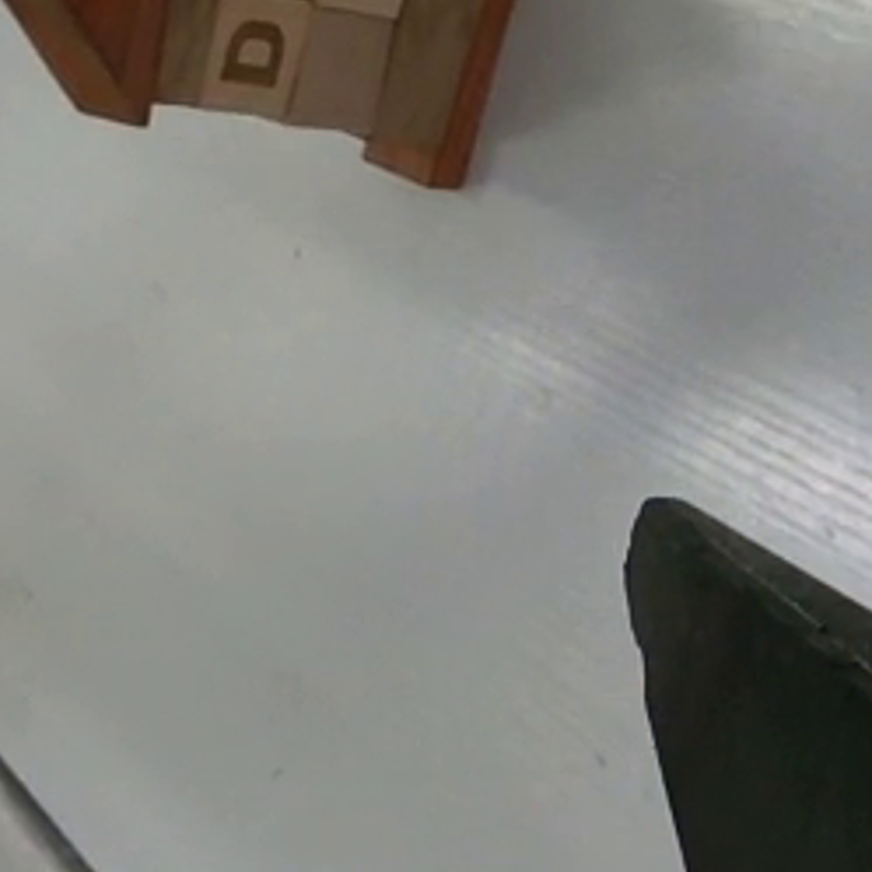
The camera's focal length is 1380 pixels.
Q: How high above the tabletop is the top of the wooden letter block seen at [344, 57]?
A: 7 centimetres
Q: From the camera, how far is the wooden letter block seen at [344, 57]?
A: 35 centimetres
